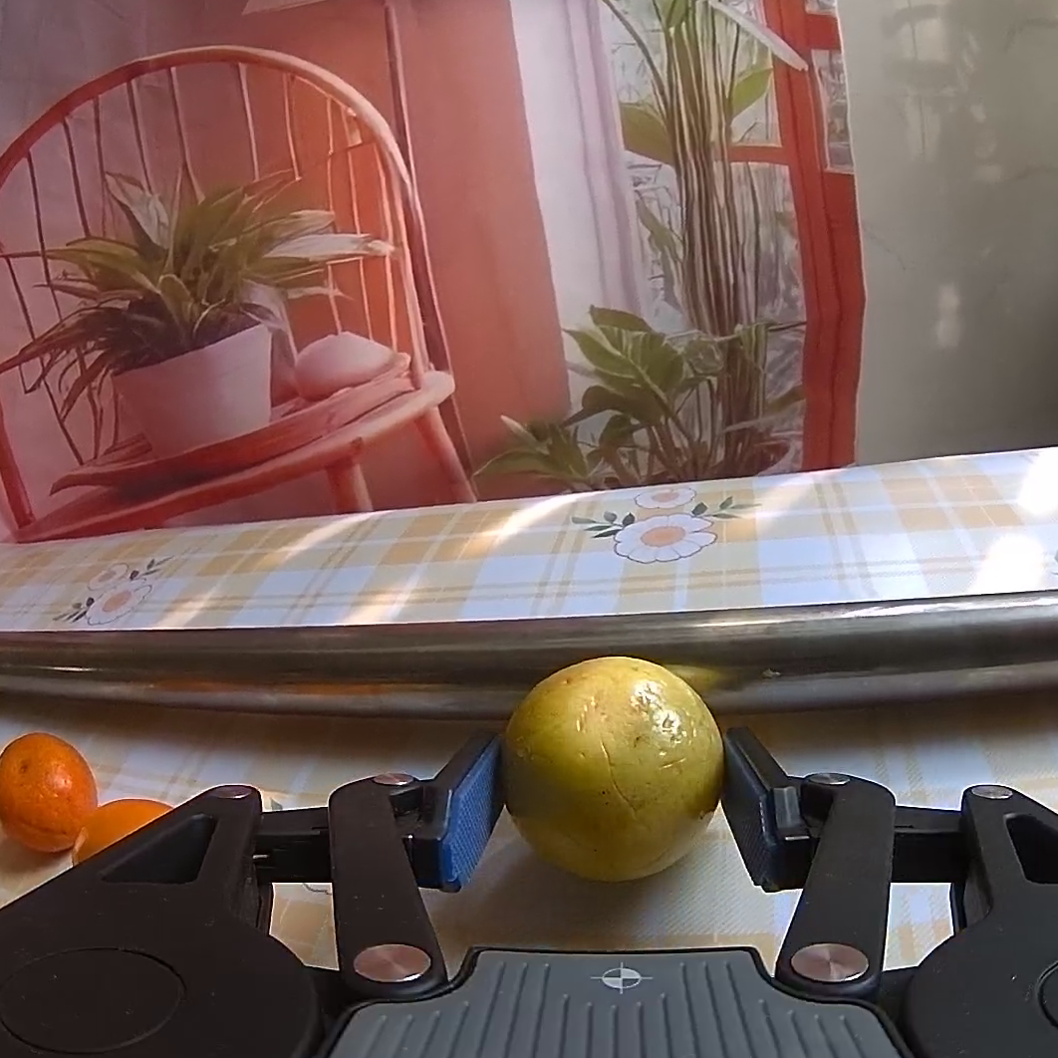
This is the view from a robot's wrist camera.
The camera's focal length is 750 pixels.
narrower than 2 centimetres, the large yellow fruit seen at (x=618, y=802)? Format: JSON -> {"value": false}
How far off is the long steel pipe seen at (x=847, y=648) from whoever took this picture? In cm, please. Format: JSON -> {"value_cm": 17.8}
Now determine: the oranges seen at (x=42, y=792) or the large yellow fruit seen at (x=618, y=802), which is farther from the camera? Format: JSON -> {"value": "oranges"}
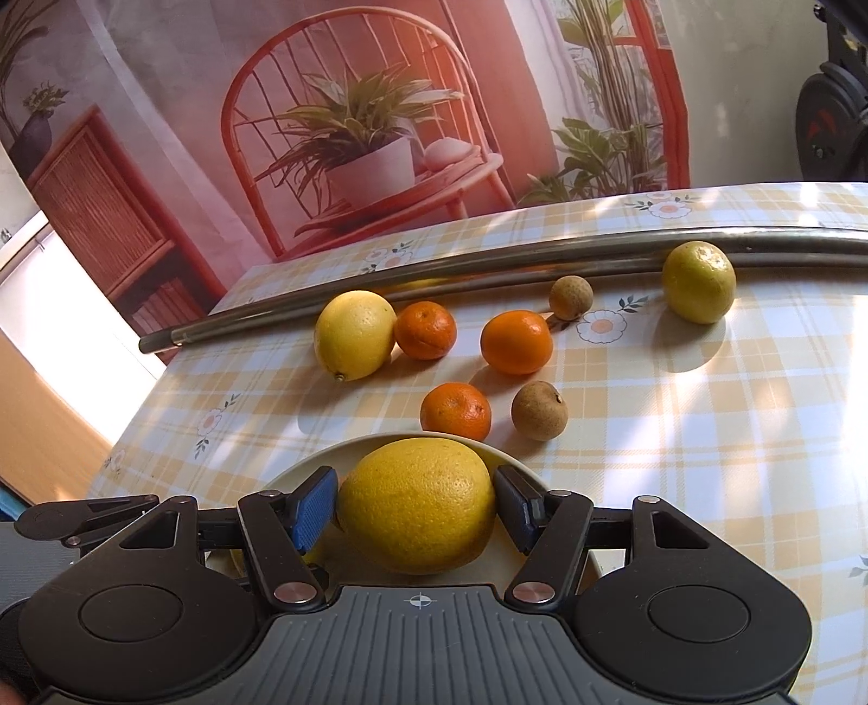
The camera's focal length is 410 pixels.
narrower than 7 centimetres, the large lemon seen at (x=356, y=334)? Format: JSON -> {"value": true}
How far off is the large lemon seen at (x=356, y=334) from whoever took this picture? In cm, please. Format: JSON -> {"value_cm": 24.8}
Now determine: the yellow-green citrus seen at (x=699, y=282) or the big yellow lemon seen at (x=418, y=505), which is farther from the camera? Format: JSON -> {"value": "yellow-green citrus"}
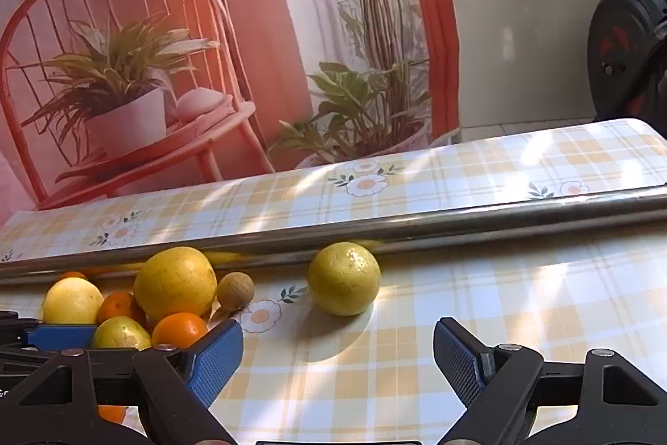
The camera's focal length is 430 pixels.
narrower than 6.3 centimetres, the lone yellow-green orange seen at (x=344, y=278)? Format: JSON -> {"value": true}
How far off is the steel pole seen at (x=358, y=227) from whoever took this picture? In cm, please. Format: JSON -> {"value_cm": 30.3}
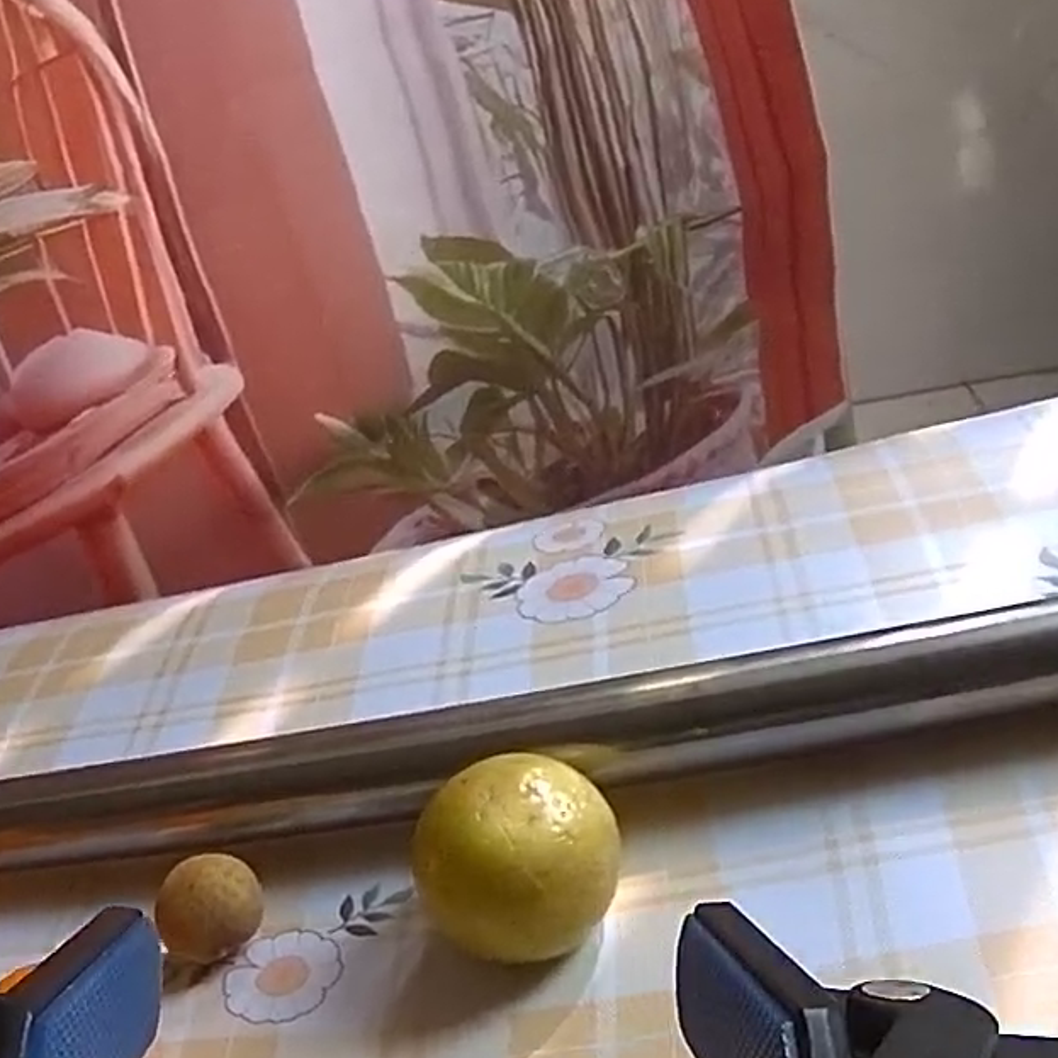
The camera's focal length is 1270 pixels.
narrower than 2.7 centimetres, the greenish-yellow citrus seen at (x=517, y=860)? Format: JSON -> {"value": false}
How far off is the greenish-yellow citrus seen at (x=517, y=860) from whoever took this picture? In cm, please. Format: JSON -> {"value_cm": 26.7}
